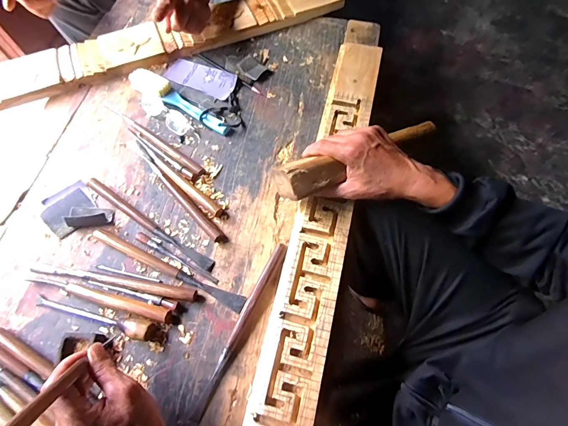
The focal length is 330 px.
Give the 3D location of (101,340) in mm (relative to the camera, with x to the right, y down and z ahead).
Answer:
(-241, 168, 435)

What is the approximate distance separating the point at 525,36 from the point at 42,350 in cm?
185.1

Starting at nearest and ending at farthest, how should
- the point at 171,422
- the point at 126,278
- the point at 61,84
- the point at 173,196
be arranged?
the point at 171,422 < the point at 126,278 < the point at 173,196 < the point at 61,84

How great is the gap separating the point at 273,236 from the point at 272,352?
173 millimetres

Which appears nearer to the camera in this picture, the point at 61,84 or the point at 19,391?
the point at 19,391

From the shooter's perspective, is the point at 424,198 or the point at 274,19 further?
the point at 274,19

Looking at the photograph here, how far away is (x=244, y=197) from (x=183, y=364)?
0.858ft

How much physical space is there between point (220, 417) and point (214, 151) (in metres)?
0.41

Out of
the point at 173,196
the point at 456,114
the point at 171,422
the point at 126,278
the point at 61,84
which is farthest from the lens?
the point at 456,114

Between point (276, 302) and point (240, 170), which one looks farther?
point (240, 170)

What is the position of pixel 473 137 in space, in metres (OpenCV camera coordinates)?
(0.664, -0.266, 1.157)

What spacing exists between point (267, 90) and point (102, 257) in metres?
0.42

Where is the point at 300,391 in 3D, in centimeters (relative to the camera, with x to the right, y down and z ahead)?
(2.1, 22.2, 40.9)

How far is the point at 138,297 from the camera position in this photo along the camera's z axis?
1.561ft

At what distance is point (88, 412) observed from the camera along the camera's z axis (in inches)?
12.21

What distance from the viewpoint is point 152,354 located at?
449 millimetres

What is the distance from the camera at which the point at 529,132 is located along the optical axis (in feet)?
3.83

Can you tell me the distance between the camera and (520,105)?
1.20m

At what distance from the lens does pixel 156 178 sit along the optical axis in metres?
0.56

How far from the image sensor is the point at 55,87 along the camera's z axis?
0.64 metres

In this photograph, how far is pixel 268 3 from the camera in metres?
0.71

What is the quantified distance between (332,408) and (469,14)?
1642 mm

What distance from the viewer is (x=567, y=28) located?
1369mm
